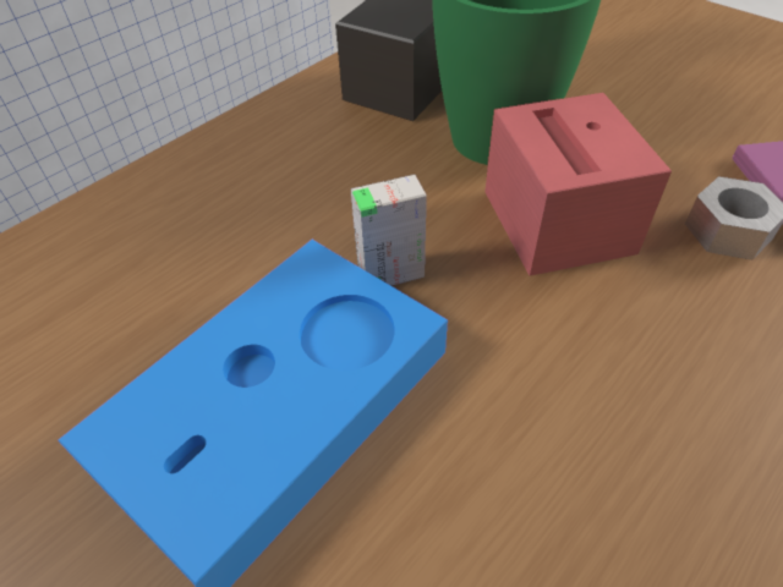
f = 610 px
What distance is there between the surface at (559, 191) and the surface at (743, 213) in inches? 5 in.
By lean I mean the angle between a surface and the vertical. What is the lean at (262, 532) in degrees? 0 deg.
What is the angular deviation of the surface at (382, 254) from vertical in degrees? 0 deg.
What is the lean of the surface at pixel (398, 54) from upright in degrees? 0 deg.
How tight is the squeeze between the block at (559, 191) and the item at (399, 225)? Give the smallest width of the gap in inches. 2 in.
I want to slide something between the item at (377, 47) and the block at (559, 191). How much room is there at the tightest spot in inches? 3 in.
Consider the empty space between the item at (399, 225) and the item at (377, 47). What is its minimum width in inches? 5 in.
